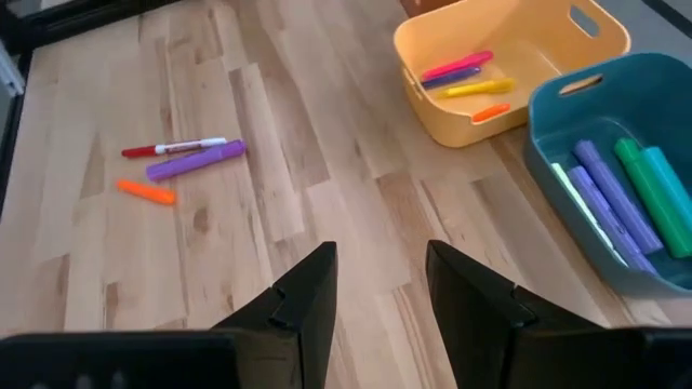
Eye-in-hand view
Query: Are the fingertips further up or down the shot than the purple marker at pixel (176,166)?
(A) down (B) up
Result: A
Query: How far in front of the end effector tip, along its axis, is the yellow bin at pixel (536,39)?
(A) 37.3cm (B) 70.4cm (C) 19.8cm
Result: A
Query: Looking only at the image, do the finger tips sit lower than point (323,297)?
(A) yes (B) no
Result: B
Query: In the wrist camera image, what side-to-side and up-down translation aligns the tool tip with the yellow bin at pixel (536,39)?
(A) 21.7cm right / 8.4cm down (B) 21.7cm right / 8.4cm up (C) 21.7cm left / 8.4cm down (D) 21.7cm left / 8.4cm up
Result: B
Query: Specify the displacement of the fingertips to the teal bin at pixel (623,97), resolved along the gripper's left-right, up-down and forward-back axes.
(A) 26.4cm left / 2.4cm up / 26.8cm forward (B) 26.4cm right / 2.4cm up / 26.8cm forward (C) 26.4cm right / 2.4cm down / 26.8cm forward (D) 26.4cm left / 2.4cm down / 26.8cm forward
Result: B
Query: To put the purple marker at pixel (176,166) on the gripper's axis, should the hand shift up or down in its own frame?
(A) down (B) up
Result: A
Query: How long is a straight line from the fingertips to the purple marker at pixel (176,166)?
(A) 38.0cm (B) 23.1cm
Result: A
